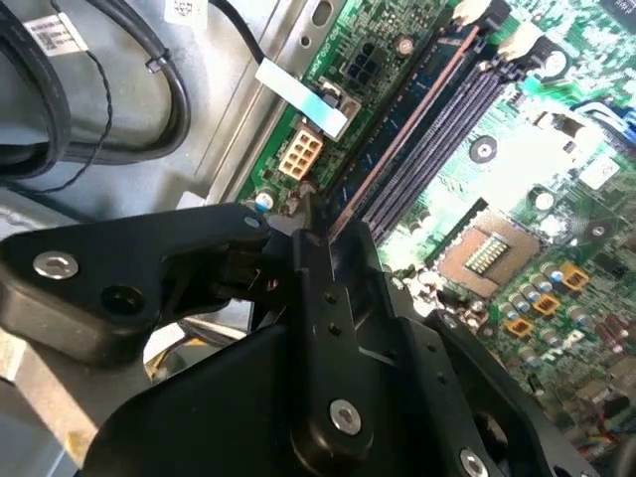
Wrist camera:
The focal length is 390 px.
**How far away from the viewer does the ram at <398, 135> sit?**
About 129 millimeters.

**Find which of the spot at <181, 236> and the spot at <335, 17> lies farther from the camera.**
The spot at <335, 17>.

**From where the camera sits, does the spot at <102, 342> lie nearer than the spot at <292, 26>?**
Yep.

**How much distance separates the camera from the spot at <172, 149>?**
About 172 millimeters.

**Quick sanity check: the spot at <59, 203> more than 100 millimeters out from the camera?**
Yep.

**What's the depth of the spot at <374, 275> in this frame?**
About 127 millimeters.

